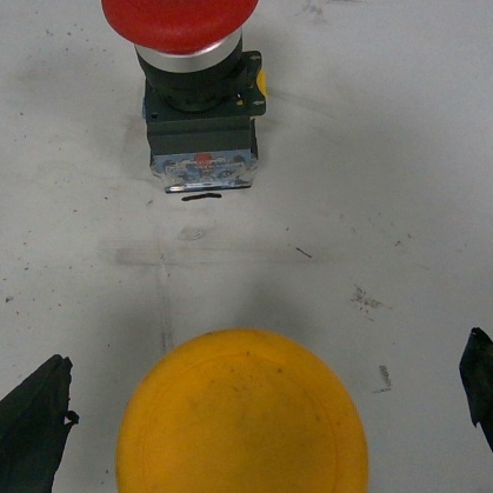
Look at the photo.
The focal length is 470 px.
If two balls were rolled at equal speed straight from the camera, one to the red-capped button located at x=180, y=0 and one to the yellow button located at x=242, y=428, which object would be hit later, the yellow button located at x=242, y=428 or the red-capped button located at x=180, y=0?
the red-capped button
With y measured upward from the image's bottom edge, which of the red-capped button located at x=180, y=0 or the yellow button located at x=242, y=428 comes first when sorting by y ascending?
the yellow button
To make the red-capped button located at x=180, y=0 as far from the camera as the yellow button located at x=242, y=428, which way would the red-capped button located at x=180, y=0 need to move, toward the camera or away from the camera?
toward the camera
